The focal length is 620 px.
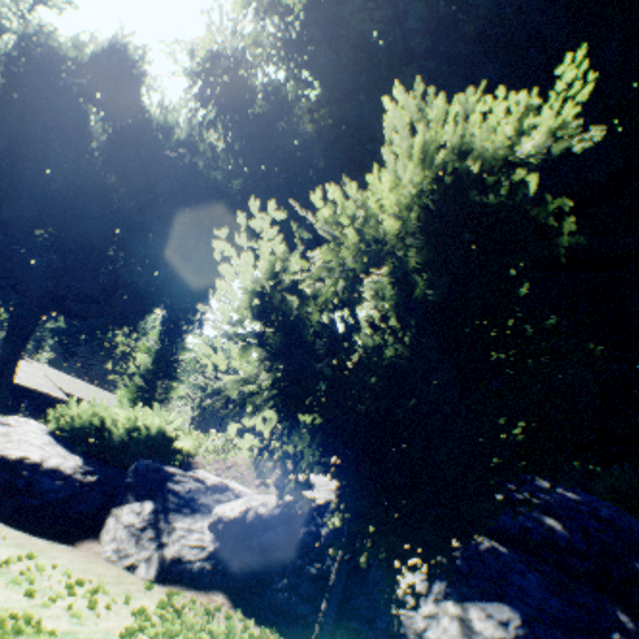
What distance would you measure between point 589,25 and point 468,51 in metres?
4.77

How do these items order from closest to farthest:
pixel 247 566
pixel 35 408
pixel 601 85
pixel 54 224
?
pixel 247 566, pixel 601 85, pixel 54 224, pixel 35 408

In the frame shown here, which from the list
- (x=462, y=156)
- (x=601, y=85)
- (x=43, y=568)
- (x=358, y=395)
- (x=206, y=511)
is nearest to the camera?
(x=462, y=156)

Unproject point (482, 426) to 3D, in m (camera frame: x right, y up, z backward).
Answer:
(1.09, -0.76, -4.46)

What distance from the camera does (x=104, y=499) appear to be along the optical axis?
8920mm

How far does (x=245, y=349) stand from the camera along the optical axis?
4.32 meters

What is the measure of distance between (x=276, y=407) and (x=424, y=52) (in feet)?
70.7

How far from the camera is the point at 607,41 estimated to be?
63.5 ft

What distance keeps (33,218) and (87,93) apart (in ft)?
25.9

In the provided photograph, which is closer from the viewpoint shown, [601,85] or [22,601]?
[22,601]

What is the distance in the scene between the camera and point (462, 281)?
436cm

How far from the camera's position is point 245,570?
7.94m

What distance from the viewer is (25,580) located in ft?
18.5

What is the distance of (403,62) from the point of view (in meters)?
22.4

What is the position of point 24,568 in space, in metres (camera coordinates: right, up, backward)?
(-3.17, -2.67, -6.03)

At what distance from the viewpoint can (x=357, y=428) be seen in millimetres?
4192

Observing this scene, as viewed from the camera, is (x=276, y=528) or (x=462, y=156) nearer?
(x=462, y=156)

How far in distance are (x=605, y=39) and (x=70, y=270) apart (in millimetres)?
32031

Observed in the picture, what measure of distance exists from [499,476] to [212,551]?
504cm

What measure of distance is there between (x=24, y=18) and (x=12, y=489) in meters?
34.7

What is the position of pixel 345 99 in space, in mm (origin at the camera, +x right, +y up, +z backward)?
(665, 7227, -21328)

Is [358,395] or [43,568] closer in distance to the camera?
[358,395]

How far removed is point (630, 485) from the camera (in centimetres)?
1352
